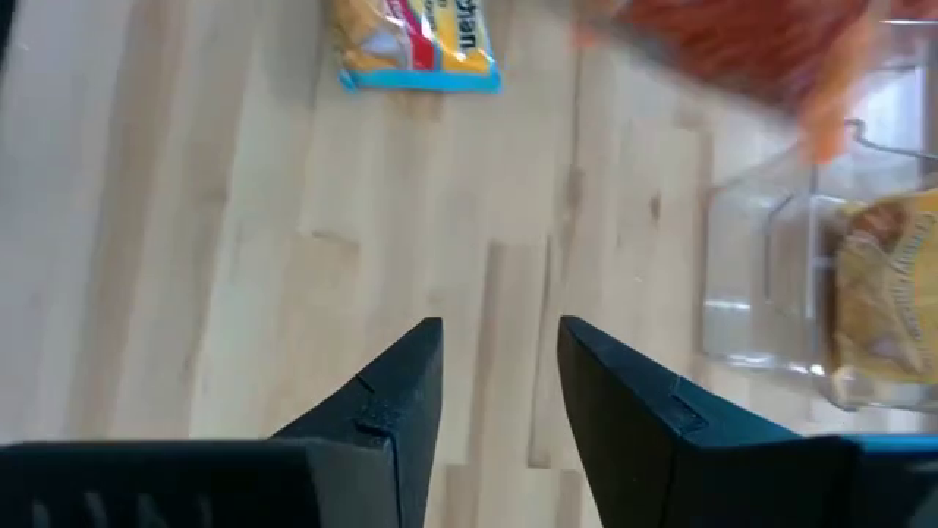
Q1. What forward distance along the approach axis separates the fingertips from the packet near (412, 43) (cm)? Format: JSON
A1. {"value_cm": 24.4}

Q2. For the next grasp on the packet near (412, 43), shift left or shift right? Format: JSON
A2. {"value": "left"}

